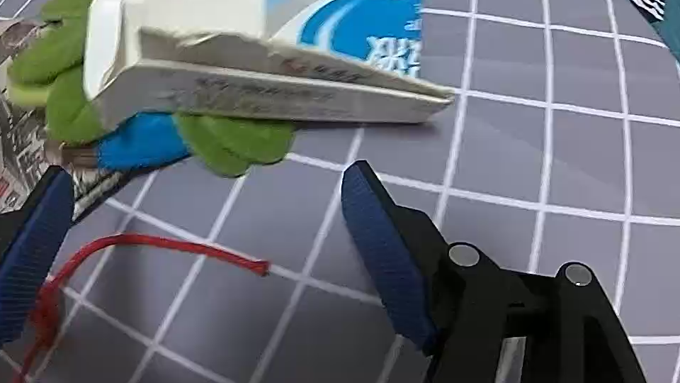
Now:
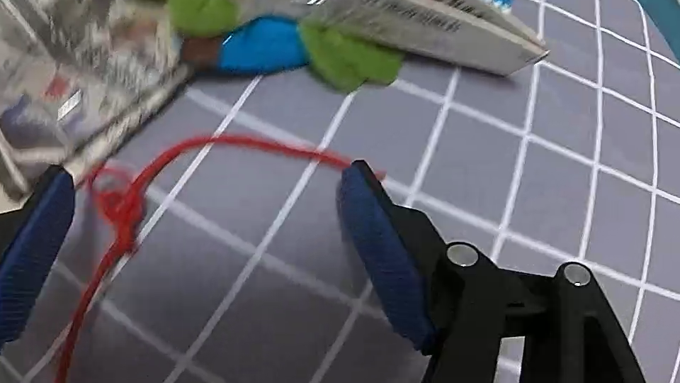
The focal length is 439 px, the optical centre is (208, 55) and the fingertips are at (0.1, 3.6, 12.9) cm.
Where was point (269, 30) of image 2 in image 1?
[147, 126]
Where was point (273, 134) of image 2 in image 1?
[167, 230]
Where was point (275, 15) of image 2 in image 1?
[148, 111]
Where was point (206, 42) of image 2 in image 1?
[86, 147]
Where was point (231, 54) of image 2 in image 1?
[112, 155]
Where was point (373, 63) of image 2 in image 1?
[253, 144]
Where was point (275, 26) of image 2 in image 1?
[152, 121]
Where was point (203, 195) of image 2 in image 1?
[109, 293]
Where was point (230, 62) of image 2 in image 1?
[113, 163]
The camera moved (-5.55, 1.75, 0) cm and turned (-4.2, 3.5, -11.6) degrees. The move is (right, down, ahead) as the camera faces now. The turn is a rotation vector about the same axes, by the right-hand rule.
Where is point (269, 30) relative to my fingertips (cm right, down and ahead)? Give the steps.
Match in image 1: (147, 126)
Lens distortion: small
Without the rotation = (147, 126) rotated by (4.2, -3.5, 11.6) degrees = (110, 78)
Shift in x = 110 - 269 = -159 px
Pixels from centre = 110 - 208 = -98 px
Depth = (focal length * move right - pixels from centre * move ahead) / shift = (439 * (-5.55) - (-98) * 0) / (-159) = (-2436.45 - 0) / (-159) = -2436.45 / (-159) = 15.3 cm
Right of the camera = (x - centre x) * depth / focal length = (269 - 208) * 15.3 / 439 = 2.1 cm
Down from the camera = (y - centre y) * depth / focal length = (30 - 55) * 15.3 / 439 = -0.9 cm
Offset = (right, down, depth) - fingertips = (2.1, -0.9, 15.3) - (0.1, 3.6, 12.9) = (2.0, -4.5, 2.4) cm
Between the fingers? no
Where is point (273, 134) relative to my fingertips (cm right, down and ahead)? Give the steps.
Match in image 1: (167, 230)
Lens distortion: small
Without the rotation = (167, 230) rotated by (4.2, -3.5, 11.6) degrees = (111, 181)
Shift in x = 111 - 273 = -162 px
Pixels from centre = 111 - 208 = -97 px
Depth = (focal length * move right - pixels from centre * move ahead) / shift = (439 * (-5.55) - (-97) * 0) / (-162) = (-2436.45 - 0) / (-162) = -2436.45 / (-162) = 15.0 cm
Right of the camera = (x - centre x) * depth / focal length = (273 - 208) * 15.0 / 439 = 2.2 cm
Down from the camera = (y - centre y) * depth / focal length = (134 - 55) * 15.0 / 439 = 2.7 cm
Offset = (right, down, depth) - fingertips = (2.2, 2.7, 15.0) - (0.1, 3.6, 12.9) = (2.1, -0.9, 2.1) cm
Between the fingers? no
